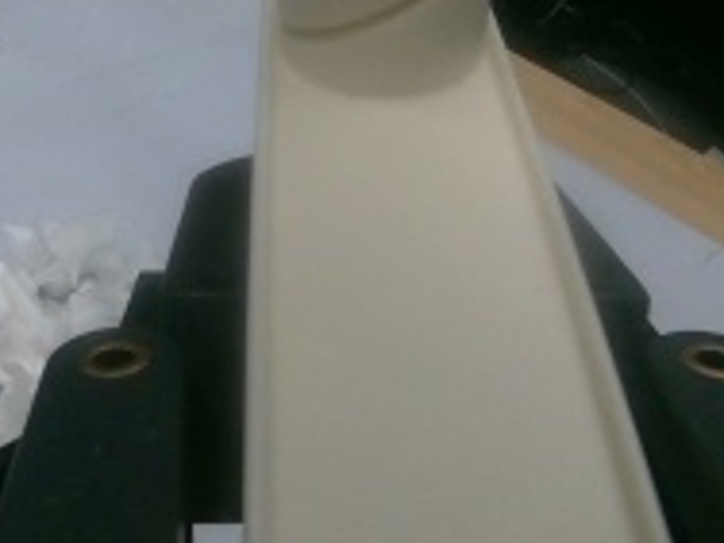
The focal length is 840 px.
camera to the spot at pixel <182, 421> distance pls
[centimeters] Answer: 6.6 cm
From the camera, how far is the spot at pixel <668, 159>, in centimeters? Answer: 43.4 cm
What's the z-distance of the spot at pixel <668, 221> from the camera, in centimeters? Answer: 36.2 cm
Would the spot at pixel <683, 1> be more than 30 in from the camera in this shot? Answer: Yes
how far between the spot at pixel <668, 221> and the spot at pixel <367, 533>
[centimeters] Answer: 32.6 cm
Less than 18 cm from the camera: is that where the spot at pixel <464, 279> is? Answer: Yes
